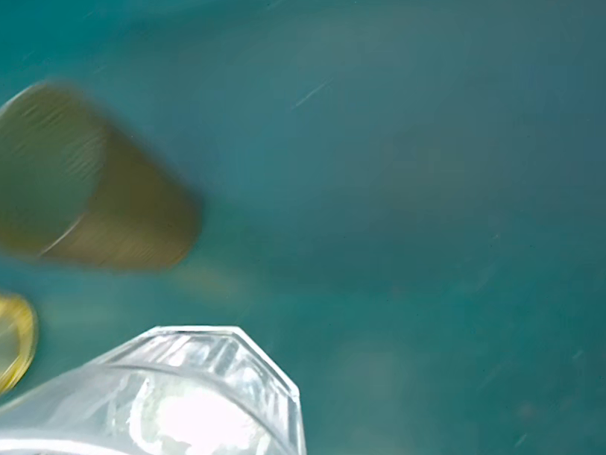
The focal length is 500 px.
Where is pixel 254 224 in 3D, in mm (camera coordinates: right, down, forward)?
(-28, -1, 290)

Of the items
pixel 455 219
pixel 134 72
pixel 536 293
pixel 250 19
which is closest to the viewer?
pixel 536 293

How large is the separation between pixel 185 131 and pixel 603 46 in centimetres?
23.3

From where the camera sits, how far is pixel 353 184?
0.275 metres

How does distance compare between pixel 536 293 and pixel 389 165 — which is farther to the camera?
pixel 389 165

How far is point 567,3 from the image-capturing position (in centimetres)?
25.9

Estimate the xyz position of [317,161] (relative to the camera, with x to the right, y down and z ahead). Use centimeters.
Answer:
(0.8, -3.4, 28.6)

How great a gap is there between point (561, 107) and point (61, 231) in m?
0.237

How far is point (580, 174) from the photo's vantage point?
0.777 feet

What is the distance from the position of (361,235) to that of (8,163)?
17.3 cm

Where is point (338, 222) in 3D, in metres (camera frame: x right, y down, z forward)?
(0.019, -0.002, 0.273)

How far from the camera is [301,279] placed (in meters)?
0.272

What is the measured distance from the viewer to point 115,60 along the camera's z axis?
35.8cm

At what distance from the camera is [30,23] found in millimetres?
400

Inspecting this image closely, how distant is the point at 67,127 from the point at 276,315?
13.3 centimetres

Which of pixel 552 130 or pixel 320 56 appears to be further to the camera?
pixel 320 56

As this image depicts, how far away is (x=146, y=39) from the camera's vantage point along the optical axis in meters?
0.353

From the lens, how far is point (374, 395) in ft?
0.802

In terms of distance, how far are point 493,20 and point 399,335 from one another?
16.1 centimetres

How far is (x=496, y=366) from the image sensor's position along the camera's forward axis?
229 millimetres

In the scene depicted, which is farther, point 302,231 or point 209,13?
point 209,13

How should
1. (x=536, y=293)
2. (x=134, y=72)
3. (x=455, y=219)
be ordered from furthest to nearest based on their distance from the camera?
(x=134, y=72) → (x=455, y=219) → (x=536, y=293)

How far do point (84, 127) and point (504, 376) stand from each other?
21.4 centimetres
